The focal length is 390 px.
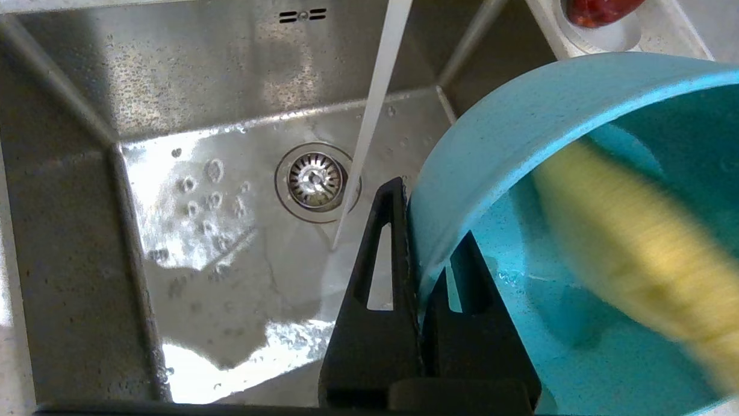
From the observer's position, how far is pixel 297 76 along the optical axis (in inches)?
18.79

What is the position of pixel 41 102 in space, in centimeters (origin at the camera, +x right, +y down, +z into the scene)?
(-28.3, -9.1, 33.6)

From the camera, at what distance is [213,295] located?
456 mm

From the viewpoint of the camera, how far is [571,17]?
387 millimetres

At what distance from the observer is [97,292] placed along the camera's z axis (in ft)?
1.124

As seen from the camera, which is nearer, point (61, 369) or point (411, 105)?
point (61, 369)

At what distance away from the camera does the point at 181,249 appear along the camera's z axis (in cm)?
46.3

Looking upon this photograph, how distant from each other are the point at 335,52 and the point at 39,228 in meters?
0.332

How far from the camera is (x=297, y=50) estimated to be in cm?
43.7

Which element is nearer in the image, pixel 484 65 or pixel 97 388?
pixel 97 388

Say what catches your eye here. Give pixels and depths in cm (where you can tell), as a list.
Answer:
- round drain strainer (315, 180): 52.7 cm
- thin white stream (376, 109)
- large square stainless-steel sink (166, 120): 47.1 cm

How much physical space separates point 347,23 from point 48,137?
11.82 inches

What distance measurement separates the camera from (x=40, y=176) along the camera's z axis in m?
0.299

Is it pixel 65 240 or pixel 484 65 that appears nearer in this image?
pixel 65 240

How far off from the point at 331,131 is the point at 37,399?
0.415 m

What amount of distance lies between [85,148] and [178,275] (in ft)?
0.544

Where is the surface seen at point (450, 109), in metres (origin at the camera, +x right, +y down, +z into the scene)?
(0.121, -0.148, 0.589)

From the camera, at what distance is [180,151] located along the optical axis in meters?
0.495
